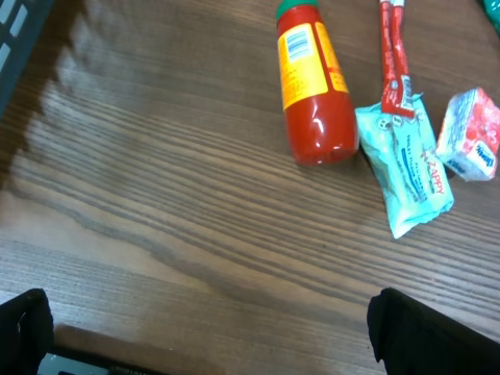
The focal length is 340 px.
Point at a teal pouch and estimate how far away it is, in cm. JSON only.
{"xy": [398, 144], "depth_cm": 31.2}
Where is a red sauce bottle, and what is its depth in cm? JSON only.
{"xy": [320, 110], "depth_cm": 28.4}
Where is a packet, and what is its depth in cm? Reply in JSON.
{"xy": [475, 120], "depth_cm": 30.6}
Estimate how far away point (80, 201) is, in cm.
32.9
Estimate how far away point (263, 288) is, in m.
0.328
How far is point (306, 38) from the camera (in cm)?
29.8
